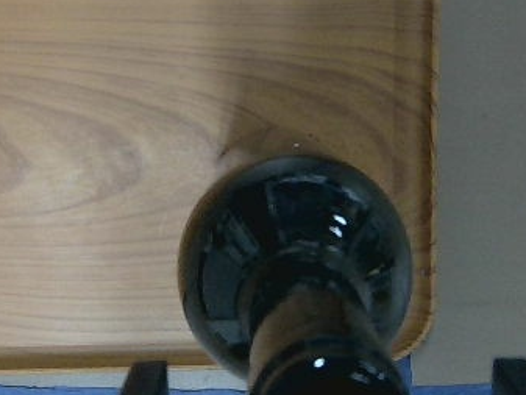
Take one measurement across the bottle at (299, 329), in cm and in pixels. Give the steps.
True size ≈ 6.4 cm
Edges: (192, 329), (397, 329)
Size in pixels = 397 - 192 = 205 px
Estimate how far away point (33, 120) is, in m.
0.36
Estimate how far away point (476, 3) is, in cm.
36.9
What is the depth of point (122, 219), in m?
0.37
